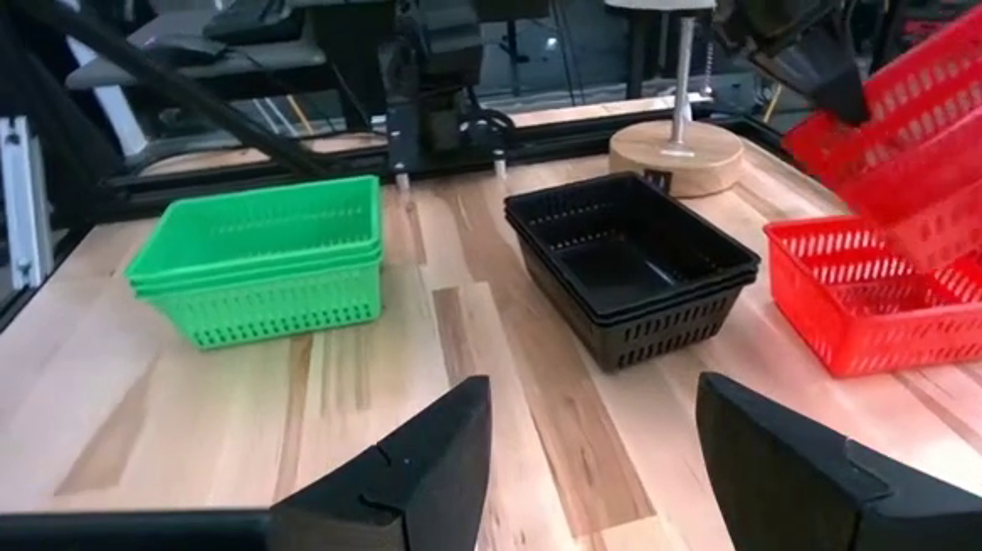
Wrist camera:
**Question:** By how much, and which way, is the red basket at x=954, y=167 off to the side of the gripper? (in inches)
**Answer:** It's 8.0 in to the right.

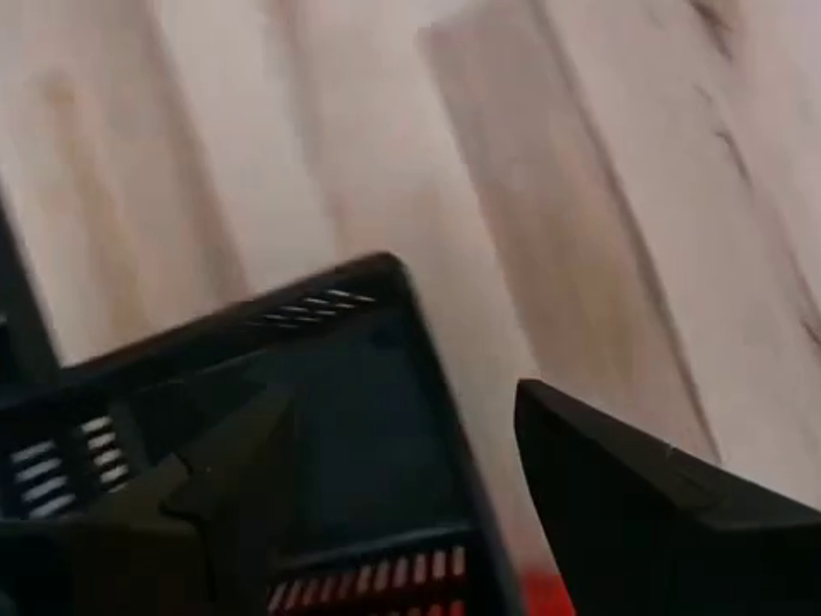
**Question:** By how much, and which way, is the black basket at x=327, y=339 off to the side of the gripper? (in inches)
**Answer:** It's 0.9 in to the left.

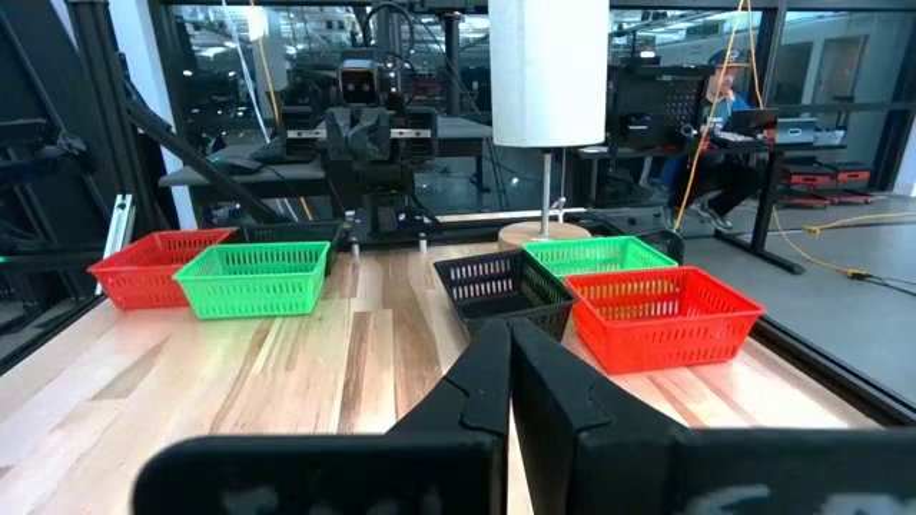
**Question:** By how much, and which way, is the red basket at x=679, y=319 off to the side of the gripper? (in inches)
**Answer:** It's 6.4 in to the right.

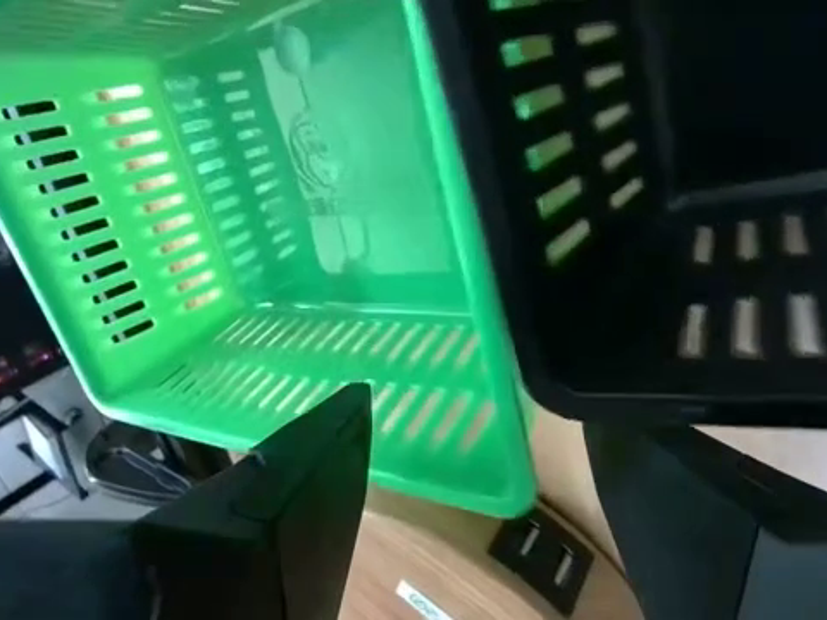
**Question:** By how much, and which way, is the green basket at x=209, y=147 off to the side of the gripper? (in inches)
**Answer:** It's 4.1 in to the left.

